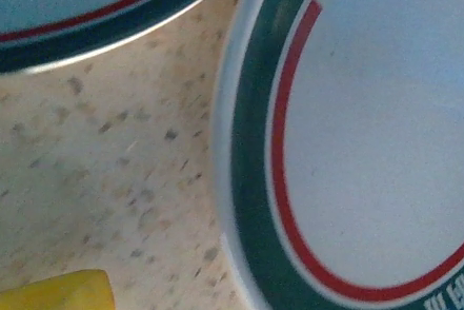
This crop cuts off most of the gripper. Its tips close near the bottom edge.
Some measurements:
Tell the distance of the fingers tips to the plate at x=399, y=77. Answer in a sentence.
Right now, the plate at x=399, y=77 is 87mm from the gripper tips.
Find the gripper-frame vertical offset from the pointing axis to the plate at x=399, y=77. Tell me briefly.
Shift 28mm up.
